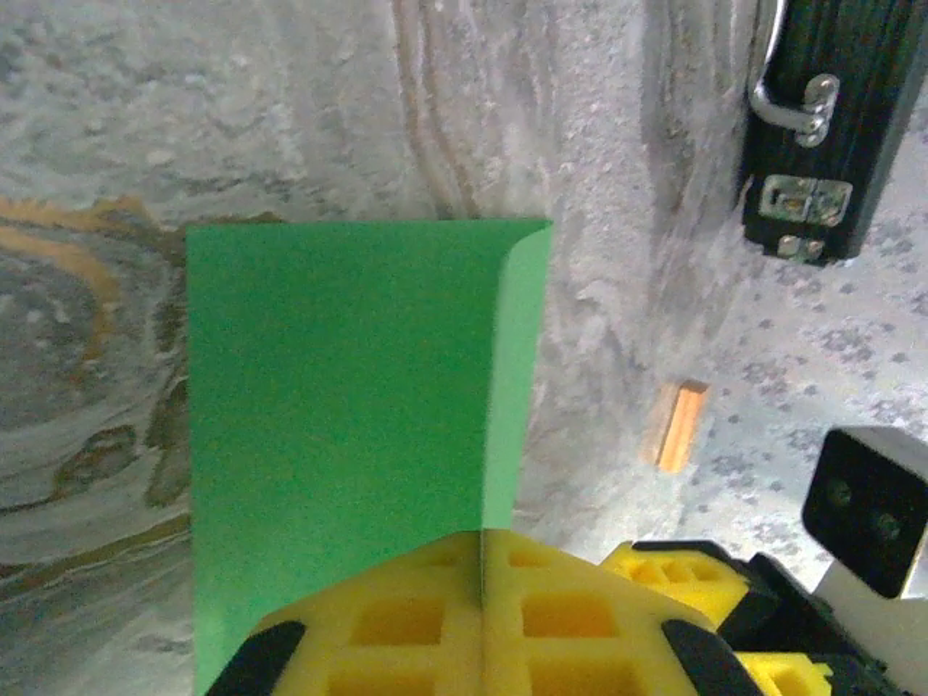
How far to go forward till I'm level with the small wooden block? 25.8 cm.
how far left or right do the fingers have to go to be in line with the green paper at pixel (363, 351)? Left: 1.6 cm.
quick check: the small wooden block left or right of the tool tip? Right.
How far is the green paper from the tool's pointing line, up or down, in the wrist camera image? Up: 3.8 cm.
